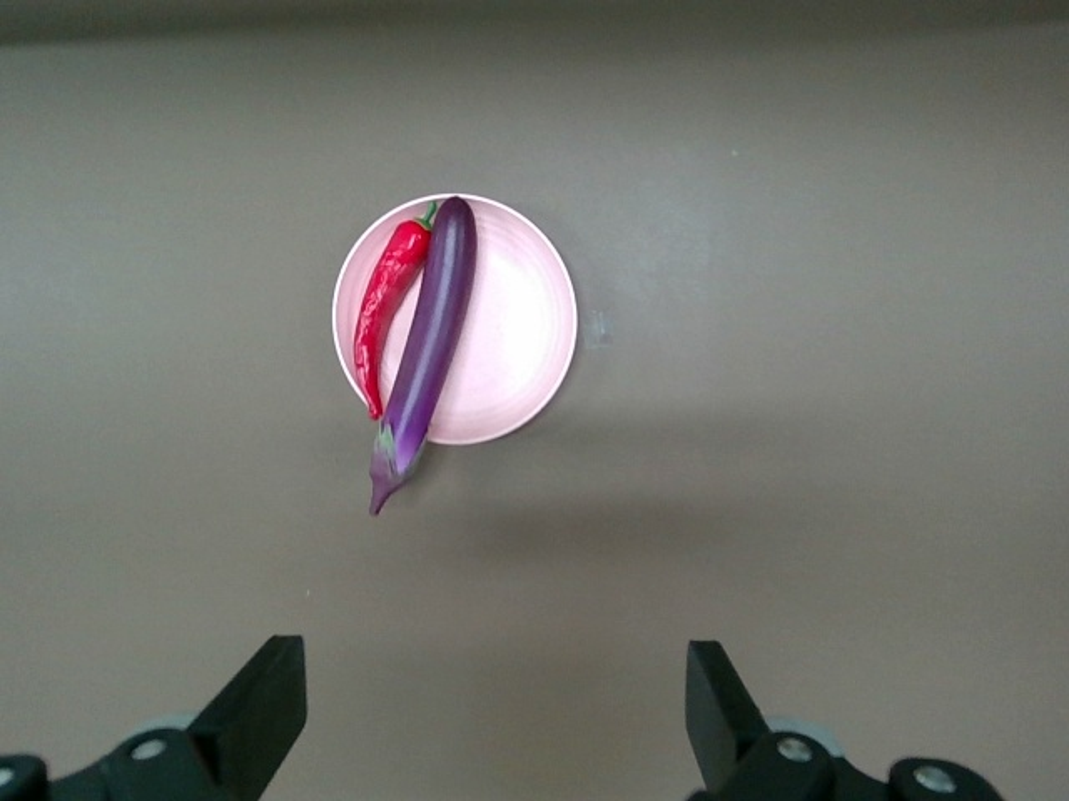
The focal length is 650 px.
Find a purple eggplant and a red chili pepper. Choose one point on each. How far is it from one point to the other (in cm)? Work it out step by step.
Purple eggplant: pixel (443, 299), depth ≈ 49.4 cm
Red chili pepper: pixel (398, 266), depth ≈ 50.8 cm
Offset across the image ≈ 4.7 cm
Depth offset = 50.8 - 49.4 = 1.4 cm
Straight-line distance = √(offset across the image² + depth offset²) = √(4.7² + 1.4²) = 4.9 cm
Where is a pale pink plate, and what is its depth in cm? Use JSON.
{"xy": [518, 341], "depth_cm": 53.2}
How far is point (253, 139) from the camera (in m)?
0.538
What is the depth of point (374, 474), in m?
0.502
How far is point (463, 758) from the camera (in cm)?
59.1
